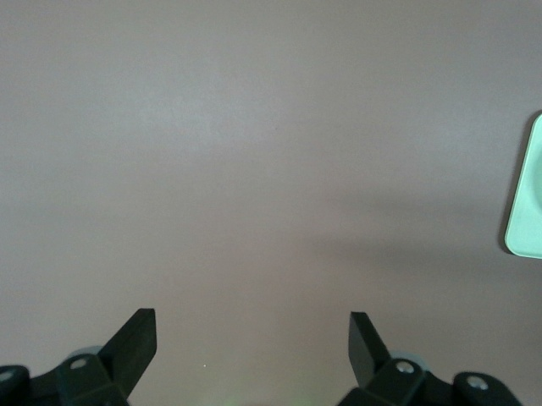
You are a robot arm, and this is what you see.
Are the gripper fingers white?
No, they're black.
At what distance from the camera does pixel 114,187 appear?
25 in
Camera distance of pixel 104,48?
24 in
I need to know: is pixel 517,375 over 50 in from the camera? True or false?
false
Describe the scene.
A mostly bare, smooth greyish surface fills the view. A pale mint-green object with rounded corners is partly visible at the right edge, and two black gripper fingers reach in from the bottom.
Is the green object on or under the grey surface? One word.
On
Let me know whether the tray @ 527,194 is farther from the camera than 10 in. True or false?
true
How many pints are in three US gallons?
There are 24 pints in three US gallons.
